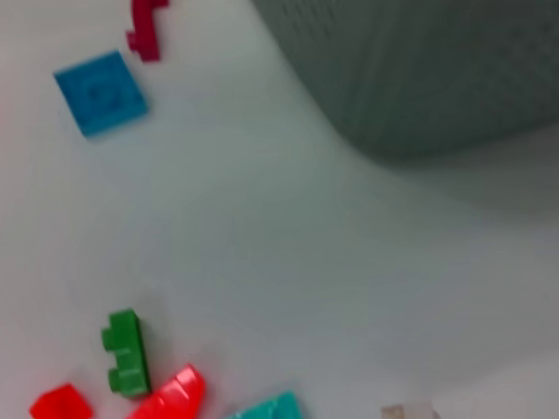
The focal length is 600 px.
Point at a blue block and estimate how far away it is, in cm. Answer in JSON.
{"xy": [104, 98], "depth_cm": 27.9}
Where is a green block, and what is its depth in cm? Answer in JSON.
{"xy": [129, 380], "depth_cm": 22.9}
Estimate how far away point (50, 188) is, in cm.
27.1
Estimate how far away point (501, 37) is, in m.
0.200
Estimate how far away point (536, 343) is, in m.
0.254
